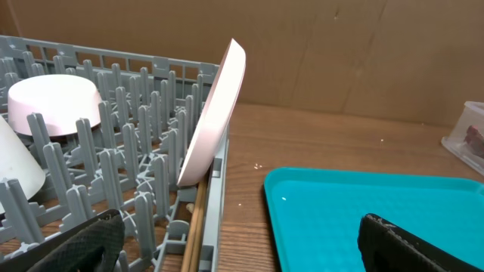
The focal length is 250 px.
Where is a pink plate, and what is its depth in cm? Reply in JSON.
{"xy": [214, 119], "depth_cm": 22.7}
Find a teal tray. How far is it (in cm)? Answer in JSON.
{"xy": [320, 199], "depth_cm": 35.1}
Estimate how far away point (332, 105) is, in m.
0.635
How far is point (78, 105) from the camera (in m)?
0.317
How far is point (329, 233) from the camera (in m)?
0.302
